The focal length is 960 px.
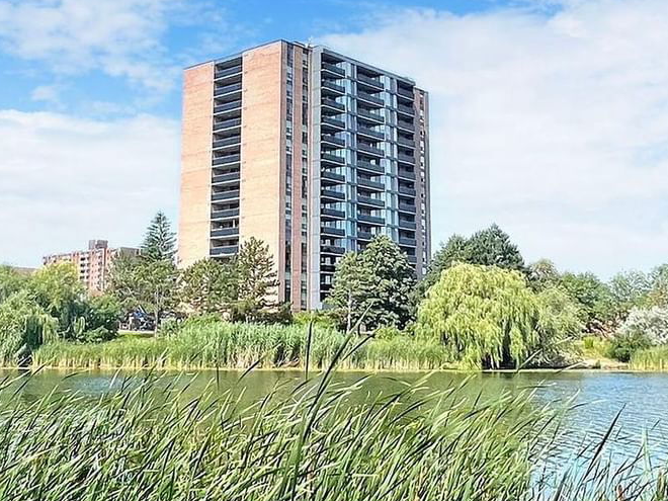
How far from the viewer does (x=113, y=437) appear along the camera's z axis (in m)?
3.63

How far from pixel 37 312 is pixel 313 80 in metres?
40.2

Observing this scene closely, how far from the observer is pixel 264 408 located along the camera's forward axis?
3.63 meters

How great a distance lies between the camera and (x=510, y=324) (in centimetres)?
2704

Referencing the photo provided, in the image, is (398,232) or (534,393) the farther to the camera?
(398,232)

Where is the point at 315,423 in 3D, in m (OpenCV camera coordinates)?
(-0.05, 0.53, 3.06)

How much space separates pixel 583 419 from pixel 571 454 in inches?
52.0

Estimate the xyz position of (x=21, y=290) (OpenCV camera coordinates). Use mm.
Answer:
(-12290, 1489, 39577)

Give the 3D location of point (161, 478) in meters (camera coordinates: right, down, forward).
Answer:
(-0.53, 0.70, 3.12)

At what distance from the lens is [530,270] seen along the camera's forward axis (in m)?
55.1

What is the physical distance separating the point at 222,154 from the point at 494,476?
237 feet

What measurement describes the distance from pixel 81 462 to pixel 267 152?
64.6 metres

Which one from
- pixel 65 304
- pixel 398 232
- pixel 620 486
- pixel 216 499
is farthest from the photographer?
pixel 398 232

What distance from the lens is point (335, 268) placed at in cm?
6691

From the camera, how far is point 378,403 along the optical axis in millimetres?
3336

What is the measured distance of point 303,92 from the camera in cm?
6978

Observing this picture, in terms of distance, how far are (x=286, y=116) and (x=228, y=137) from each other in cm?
862

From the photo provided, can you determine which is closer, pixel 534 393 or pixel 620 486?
pixel 620 486

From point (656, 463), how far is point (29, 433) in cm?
236

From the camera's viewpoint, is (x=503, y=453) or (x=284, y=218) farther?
(x=284, y=218)

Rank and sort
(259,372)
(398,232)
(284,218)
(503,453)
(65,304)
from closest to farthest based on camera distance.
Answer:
(503,453) → (259,372) → (65,304) → (284,218) → (398,232)

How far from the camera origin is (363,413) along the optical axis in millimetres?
3313

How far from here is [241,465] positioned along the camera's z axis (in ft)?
9.85
